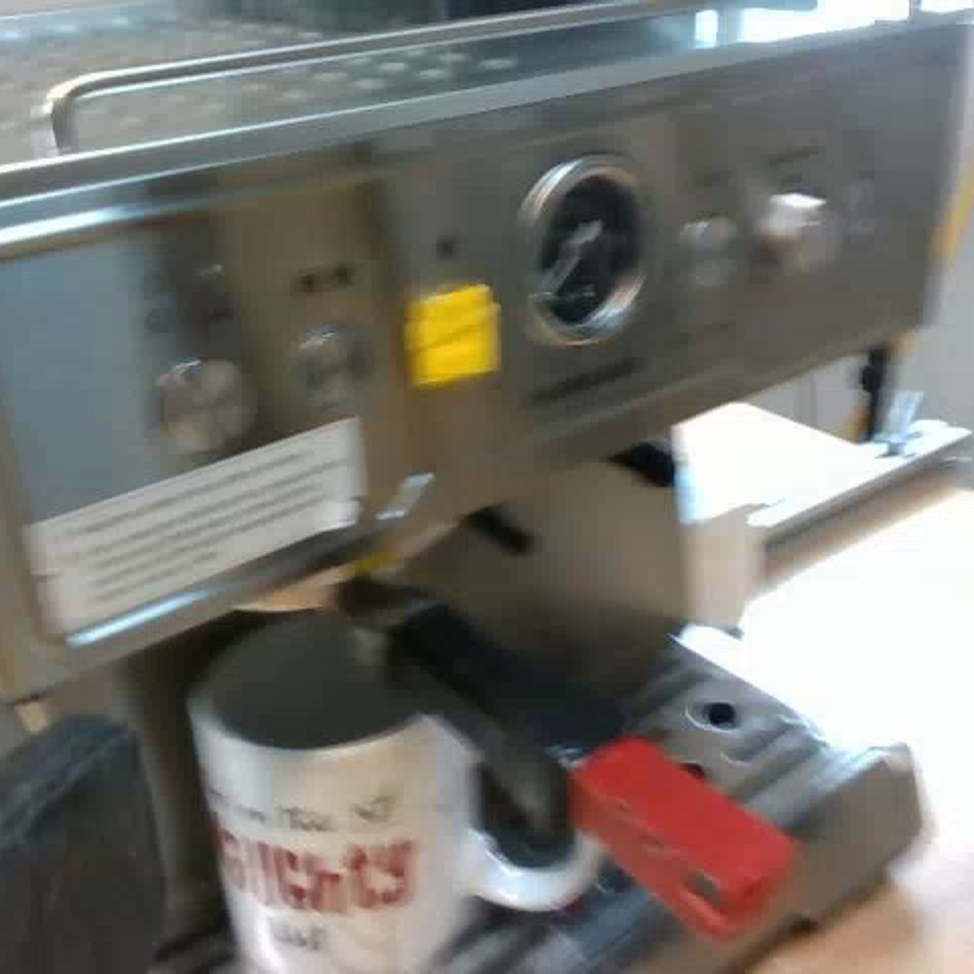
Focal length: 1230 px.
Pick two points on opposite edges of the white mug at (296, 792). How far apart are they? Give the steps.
True size ≈ 11.5 cm
Edges: (191, 697), (454, 933)
Size in the image = √((454 − 191)² + (933 − 697)²) = 353 px
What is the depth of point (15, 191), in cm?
21.0
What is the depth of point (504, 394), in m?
0.300
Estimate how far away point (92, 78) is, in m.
0.223
